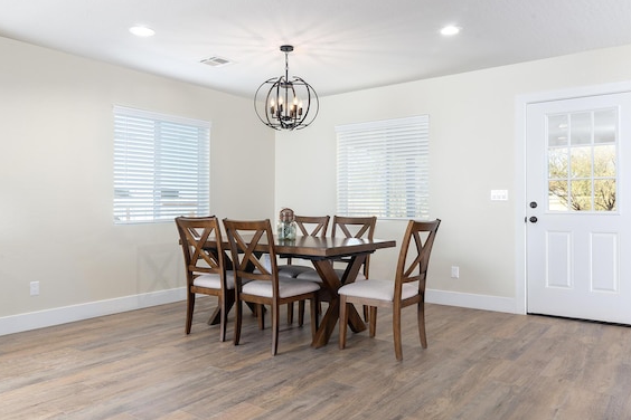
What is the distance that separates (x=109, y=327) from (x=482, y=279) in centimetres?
361

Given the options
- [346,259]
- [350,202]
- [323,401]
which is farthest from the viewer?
[350,202]

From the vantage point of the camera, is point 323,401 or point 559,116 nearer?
point 323,401

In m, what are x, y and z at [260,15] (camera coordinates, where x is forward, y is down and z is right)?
(3.34, -1.41, -0.40)

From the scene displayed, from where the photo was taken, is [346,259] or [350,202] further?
[350,202]

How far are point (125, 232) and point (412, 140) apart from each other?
10.7ft

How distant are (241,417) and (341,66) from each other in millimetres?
3463

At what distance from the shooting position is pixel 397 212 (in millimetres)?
5384

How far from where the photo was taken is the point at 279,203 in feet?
21.1

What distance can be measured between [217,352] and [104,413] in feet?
3.42

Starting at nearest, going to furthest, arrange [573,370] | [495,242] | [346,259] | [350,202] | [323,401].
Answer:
[323,401], [573,370], [346,259], [495,242], [350,202]

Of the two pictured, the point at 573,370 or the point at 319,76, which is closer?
the point at 573,370

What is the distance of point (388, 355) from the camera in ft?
10.5

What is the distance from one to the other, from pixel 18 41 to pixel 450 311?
15.2 feet

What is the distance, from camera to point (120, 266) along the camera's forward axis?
183 inches

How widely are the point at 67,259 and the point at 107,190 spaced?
2.47 ft

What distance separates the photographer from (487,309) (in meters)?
4.69

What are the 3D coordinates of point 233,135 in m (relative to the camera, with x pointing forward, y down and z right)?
(5.87, -0.94, -1.04)

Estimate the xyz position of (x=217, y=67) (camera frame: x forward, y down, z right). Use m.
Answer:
(4.66, -1.44, -0.99)

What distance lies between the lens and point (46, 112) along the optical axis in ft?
13.4

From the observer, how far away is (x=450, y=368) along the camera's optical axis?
296 centimetres

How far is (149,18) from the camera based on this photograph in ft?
11.2

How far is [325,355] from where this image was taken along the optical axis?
3.21 metres
